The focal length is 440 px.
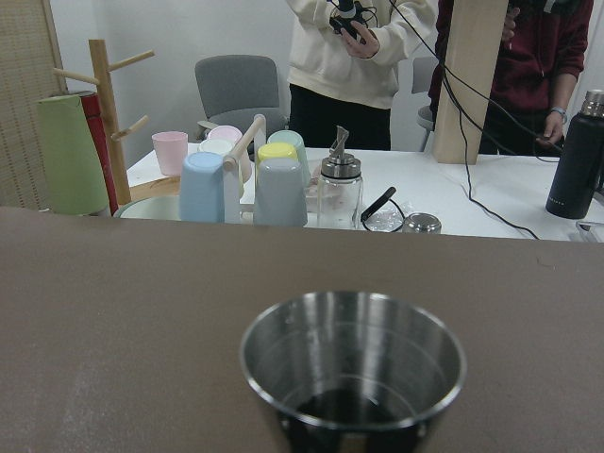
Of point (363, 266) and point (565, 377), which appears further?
point (363, 266)

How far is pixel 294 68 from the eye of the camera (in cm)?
145.4

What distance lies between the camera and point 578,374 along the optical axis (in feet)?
1.06

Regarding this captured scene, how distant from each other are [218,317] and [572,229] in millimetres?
680

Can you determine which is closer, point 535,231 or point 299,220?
point 299,220

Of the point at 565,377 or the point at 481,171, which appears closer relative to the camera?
the point at 565,377

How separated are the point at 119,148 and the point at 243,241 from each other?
390 mm

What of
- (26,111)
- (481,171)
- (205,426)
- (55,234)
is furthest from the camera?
(26,111)

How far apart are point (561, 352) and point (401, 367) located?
16.3cm

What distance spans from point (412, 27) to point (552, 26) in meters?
0.54

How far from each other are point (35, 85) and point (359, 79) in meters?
1.03

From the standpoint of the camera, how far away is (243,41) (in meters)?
2.18

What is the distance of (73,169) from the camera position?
0.56 metres

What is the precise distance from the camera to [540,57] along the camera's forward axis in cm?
145.1

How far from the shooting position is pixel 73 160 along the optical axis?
21.80 inches

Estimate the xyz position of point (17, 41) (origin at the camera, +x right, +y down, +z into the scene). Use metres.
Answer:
(-0.858, -0.564, 1.312)

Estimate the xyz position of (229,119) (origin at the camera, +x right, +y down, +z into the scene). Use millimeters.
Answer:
(-331, -501, 2003)

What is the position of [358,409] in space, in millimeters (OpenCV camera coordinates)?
(33, 108, 263)

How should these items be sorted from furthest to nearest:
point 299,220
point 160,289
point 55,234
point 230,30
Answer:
point 230,30 > point 299,220 > point 55,234 > point 160,289

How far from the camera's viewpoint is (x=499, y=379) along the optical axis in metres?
0.32

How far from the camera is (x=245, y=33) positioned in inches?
85.30

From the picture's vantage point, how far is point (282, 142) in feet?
2.08

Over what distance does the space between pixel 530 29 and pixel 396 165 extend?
803 mm
